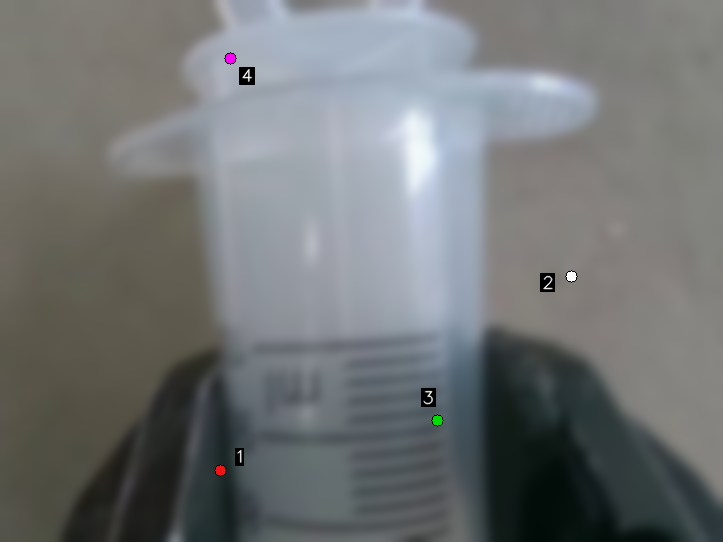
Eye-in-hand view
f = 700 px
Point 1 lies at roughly 3.0 inches from the camera.
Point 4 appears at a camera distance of 3.1 inches.
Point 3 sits 3.0 inches from the camera.
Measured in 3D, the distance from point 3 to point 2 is 2.1 inches.
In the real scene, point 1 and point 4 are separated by 1.8 inches, point to point.
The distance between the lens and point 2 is 4.7 inches.
